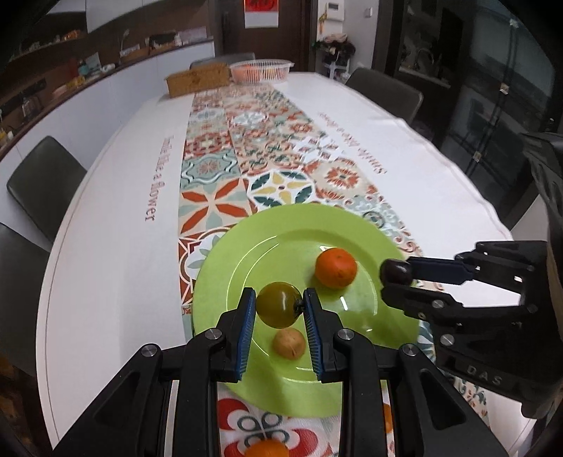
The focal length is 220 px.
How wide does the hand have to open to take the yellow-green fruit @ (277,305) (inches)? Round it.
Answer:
1 inch.
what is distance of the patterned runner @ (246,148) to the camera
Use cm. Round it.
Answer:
37 centimetres.
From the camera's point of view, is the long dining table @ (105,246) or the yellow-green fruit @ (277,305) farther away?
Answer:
The long dining table.
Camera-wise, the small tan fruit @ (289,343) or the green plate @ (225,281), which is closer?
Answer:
The small tan fruit.
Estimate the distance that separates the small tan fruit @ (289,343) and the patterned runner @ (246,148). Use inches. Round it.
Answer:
13 inches.
